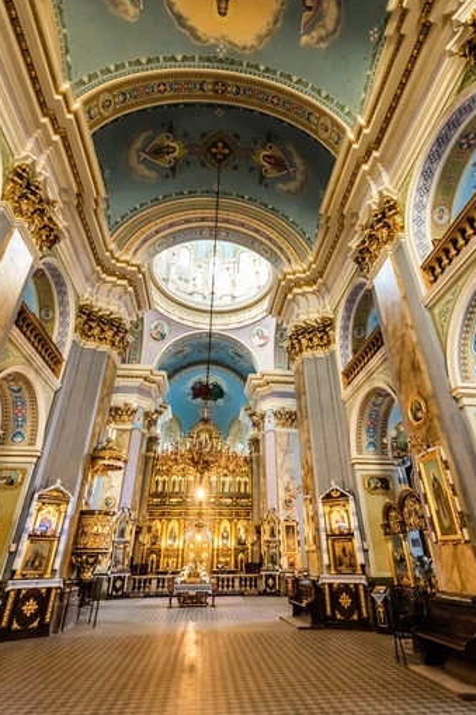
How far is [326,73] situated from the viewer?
27.4ft

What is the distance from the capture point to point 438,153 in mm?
6259

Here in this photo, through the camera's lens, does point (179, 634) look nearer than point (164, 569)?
Yes

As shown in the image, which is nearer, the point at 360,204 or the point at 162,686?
the point at 162,686

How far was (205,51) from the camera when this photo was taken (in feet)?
28.5

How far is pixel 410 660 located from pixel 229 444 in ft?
69.6

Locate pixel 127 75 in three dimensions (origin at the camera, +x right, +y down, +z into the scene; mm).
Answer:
(-2433, -6228, 8486)

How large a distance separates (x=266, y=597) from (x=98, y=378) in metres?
11.2

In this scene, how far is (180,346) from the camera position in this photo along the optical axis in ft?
72.9

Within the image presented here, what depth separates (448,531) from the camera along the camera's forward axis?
501 centimetres

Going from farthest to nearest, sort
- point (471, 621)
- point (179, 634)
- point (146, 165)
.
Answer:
point (146, 165) → point (179, 634) → point (471, 621)

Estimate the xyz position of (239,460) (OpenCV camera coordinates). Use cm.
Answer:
(11, 578, 2230)

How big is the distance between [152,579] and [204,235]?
573 inches

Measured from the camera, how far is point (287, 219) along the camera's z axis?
477 inches

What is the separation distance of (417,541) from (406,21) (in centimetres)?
966

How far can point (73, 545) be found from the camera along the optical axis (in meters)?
8.52

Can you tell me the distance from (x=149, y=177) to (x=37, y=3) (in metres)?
5.49

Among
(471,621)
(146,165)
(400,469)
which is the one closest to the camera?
(471,621)

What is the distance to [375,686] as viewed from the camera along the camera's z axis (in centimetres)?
428

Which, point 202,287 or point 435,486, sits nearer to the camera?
point 435,486

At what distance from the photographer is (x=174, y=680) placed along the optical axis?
4654 millimetres

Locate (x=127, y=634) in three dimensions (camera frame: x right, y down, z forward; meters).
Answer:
(-2.08, 5.19, 7.56)

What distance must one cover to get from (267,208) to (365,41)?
5.27 meters
